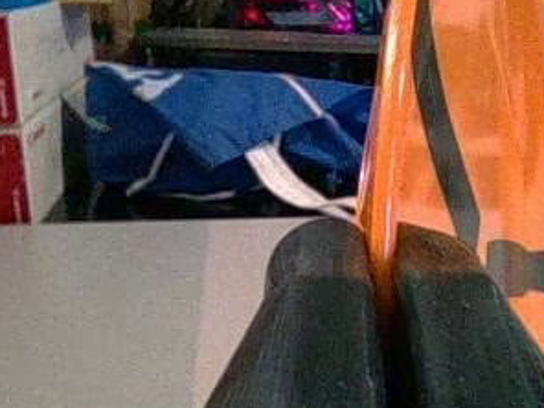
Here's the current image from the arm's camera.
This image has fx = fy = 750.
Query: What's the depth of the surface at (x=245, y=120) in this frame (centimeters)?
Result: 83.5 cm
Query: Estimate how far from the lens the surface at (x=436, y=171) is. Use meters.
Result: 0.149 m
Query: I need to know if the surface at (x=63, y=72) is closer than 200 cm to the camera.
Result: Yes
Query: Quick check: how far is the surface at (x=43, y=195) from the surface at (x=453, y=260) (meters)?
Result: 0.763 m
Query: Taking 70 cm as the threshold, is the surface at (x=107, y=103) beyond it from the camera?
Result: Yes
